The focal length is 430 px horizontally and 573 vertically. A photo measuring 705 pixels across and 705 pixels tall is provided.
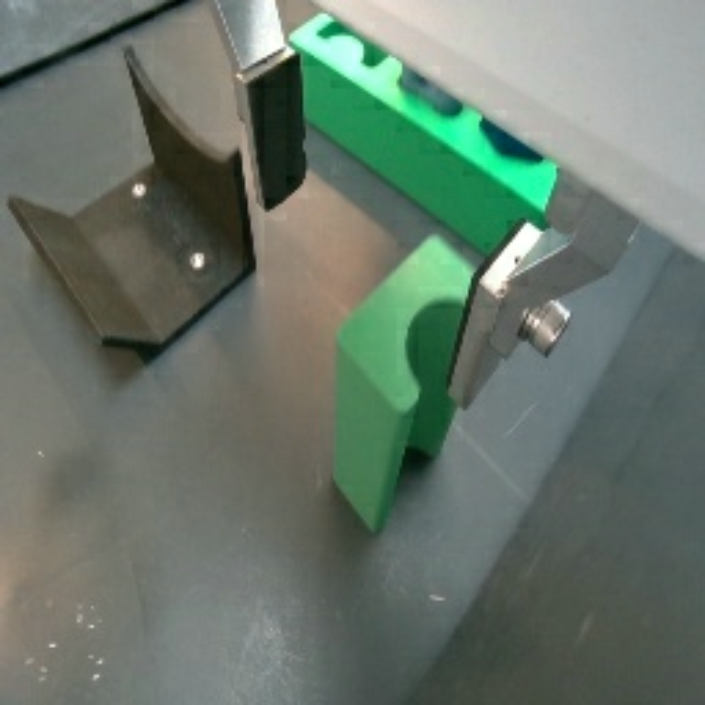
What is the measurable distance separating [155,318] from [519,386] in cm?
23.4

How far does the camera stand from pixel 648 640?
15.3cm

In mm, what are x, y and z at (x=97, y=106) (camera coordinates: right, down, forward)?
(-221, -166, 381)

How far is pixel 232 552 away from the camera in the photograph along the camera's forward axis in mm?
222

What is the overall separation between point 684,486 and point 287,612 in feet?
0.610

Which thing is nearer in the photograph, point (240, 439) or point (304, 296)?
point (240, 439)

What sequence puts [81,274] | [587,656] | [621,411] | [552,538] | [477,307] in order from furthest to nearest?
1. [81,274]
2. [621,411]
3. [552,538]
4. [587,656]
5. [477,307]

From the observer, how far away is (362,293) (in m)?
0.299

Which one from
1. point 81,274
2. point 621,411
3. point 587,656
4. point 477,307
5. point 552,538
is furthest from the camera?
point 81,274

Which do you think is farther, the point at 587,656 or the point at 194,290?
the point at 194,290

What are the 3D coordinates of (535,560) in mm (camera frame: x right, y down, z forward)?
(91, 74, 203)

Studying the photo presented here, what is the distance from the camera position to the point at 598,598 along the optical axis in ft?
0.570

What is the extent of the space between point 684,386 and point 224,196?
27.5cm

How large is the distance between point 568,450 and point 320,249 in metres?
0.189

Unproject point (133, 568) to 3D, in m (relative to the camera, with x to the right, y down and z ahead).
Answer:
(-0.107, 0.082, 0.216)

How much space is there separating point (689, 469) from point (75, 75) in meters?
0.515

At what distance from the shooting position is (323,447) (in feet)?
0.816

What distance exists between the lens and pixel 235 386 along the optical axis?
10.38 inches

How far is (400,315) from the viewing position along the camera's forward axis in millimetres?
164

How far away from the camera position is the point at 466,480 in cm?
24.3

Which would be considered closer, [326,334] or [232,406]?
[232,406]

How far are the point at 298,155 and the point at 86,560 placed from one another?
0.185m

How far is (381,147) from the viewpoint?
33.6 cm
